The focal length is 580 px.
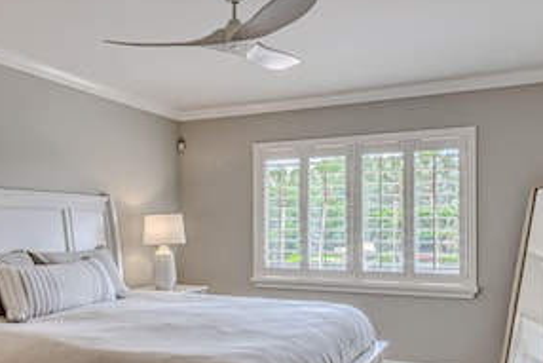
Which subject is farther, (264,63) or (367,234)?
(367,234)

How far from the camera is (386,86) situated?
522 cm

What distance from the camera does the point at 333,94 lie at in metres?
5.42

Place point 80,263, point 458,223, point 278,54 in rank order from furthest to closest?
point 458,223
point 80,263
point 278,54

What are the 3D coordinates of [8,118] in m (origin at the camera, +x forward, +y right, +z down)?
(4.02, -1.91, -0.45)

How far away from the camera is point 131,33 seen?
11.8 feet

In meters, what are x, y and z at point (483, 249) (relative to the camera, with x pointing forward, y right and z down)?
(4.98, 1.69, 0.57)

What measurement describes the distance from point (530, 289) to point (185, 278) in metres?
3.19

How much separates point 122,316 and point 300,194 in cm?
266

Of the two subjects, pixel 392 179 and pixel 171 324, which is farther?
pixel 392 179

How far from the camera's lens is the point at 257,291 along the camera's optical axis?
573cm

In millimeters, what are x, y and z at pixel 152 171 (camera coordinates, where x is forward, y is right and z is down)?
(5677, -1197, -89)

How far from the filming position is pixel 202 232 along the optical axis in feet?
19.7

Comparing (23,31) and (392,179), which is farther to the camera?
(392,179)

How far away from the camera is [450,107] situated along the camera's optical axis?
16.8ft

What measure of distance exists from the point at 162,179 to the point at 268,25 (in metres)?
3.39

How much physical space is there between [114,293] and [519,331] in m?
3.03

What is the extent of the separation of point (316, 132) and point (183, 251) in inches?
73.8

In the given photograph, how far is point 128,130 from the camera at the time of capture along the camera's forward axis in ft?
17.5

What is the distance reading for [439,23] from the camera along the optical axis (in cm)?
370

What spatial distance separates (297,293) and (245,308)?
76.9 inches

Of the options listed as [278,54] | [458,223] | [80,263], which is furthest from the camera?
[458,223]

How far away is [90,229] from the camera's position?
4.61 meters
